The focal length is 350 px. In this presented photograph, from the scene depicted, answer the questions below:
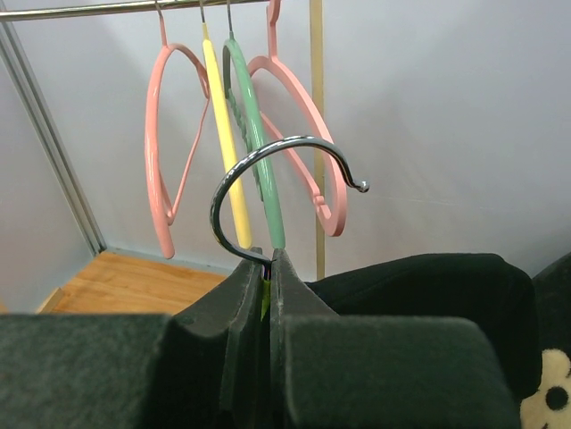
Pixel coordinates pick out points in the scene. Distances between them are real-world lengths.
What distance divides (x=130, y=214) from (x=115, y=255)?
13.3 centimetres

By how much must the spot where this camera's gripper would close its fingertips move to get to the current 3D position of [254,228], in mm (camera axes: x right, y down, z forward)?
(-55, 16, 611)

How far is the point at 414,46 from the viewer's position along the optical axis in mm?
490

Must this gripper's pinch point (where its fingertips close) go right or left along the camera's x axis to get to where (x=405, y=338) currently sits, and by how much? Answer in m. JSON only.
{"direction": "right", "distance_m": 0.018}

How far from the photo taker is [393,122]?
21.80 inches

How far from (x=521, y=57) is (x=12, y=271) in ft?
3.336

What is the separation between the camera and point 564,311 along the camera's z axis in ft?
1.308

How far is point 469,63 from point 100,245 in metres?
0.947

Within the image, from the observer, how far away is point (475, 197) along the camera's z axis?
0.575 meters

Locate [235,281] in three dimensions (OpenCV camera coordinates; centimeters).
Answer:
(-1.4, 2.1, 10.4)

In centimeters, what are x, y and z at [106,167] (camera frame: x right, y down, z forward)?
(-40.9, -10.4, 80.1)

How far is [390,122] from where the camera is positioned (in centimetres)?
55.5

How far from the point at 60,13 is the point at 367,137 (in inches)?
17.43

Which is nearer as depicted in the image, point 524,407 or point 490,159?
point 524,407

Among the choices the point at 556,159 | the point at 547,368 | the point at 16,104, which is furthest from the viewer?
the point at 16,104

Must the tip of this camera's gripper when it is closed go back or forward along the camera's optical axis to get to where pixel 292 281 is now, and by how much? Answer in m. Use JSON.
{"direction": "back", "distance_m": 0.045}

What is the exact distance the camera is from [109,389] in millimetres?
30

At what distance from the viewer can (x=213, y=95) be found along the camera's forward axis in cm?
30.4

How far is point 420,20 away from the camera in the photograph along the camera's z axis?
472mm

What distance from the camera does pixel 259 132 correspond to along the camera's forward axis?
0.285 meters

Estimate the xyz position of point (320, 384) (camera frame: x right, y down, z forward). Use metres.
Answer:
(0.003, 0.015, 0.030)

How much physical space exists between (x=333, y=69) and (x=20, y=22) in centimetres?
61.7

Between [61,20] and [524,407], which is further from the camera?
[61,20]

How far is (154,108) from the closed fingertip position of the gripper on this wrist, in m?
0.218

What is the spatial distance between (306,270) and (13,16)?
63.0 centimetres

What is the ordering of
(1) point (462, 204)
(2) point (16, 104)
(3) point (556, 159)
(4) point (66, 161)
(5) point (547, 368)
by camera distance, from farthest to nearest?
(4) point (66, 161) > (2) point (16, 104) > (1) point (462, 204) > (3) point (556, 159) > (5) point (547, 368)

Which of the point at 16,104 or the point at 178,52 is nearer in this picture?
the point at 178,52
